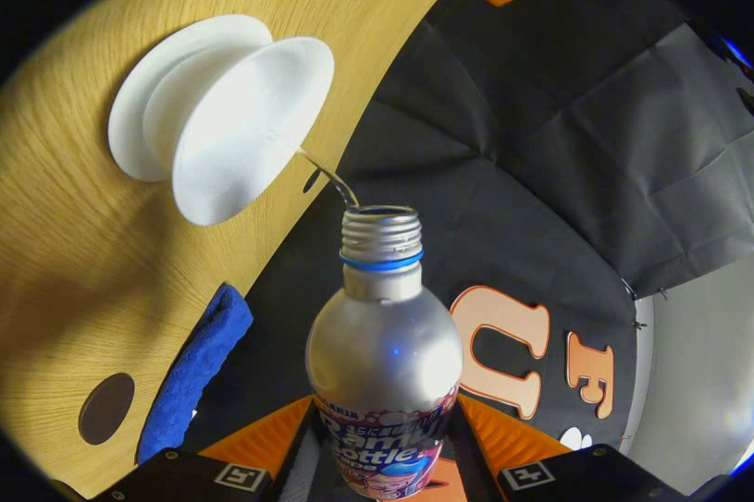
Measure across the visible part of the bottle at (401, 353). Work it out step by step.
True size ≈ 5.5 cm
Edge pixels: (306, 353), (461, 353)
Size in the image = 461 - 306 = 155 px
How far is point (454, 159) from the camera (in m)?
0.794
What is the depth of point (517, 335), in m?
0.589
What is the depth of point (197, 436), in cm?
32.6
